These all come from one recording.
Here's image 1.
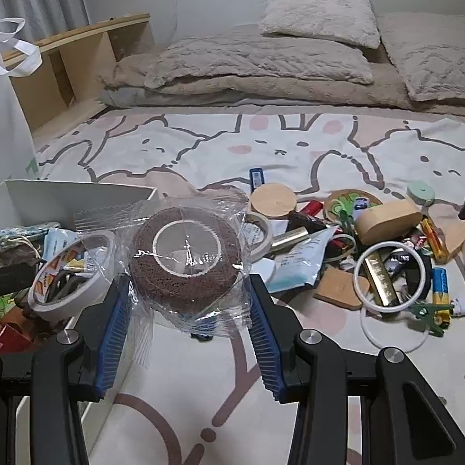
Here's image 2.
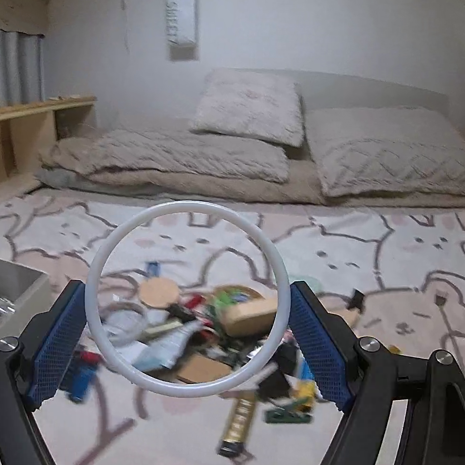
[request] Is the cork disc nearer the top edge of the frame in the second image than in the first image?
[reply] No.
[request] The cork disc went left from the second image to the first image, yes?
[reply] No.
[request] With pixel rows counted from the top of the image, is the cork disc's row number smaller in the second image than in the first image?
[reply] No.
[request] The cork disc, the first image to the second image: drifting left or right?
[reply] Left.
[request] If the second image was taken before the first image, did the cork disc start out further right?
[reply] No.
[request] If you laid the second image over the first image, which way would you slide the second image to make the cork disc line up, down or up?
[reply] Up.
